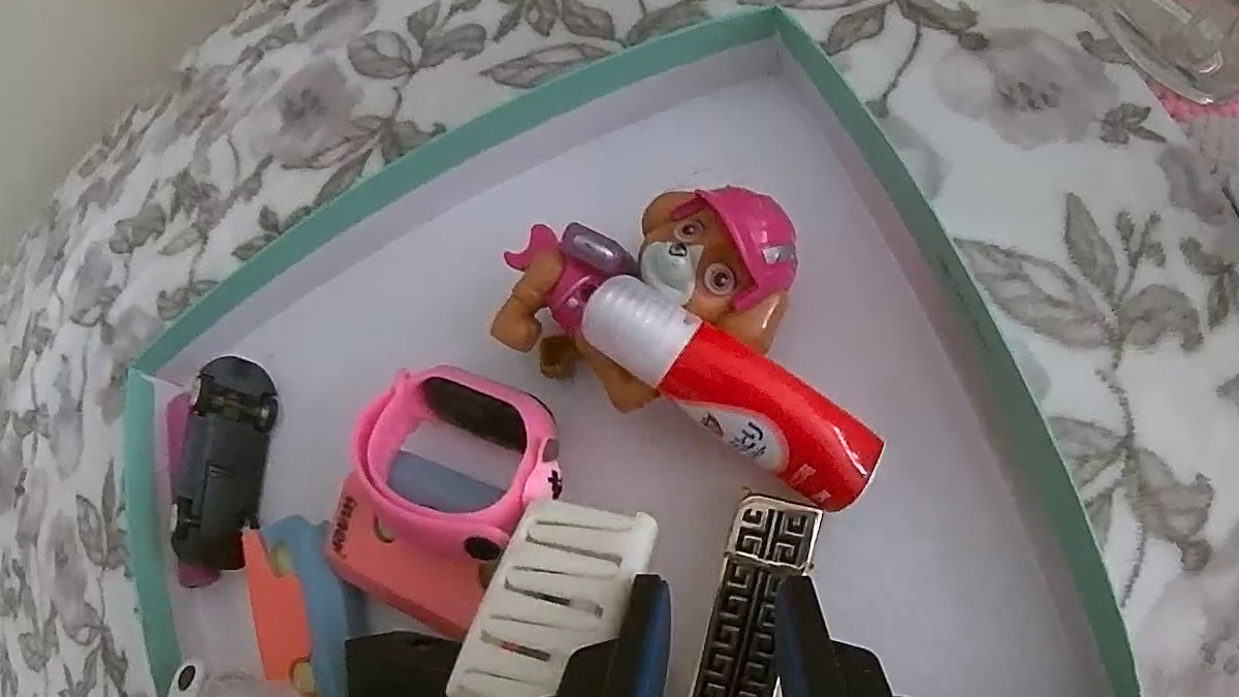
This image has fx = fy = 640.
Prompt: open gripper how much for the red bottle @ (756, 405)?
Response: 2.0 cm

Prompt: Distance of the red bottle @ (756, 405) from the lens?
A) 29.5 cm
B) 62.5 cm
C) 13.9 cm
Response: C) 13.9 cm

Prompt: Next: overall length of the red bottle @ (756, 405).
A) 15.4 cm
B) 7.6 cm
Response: B) 7.6 cm

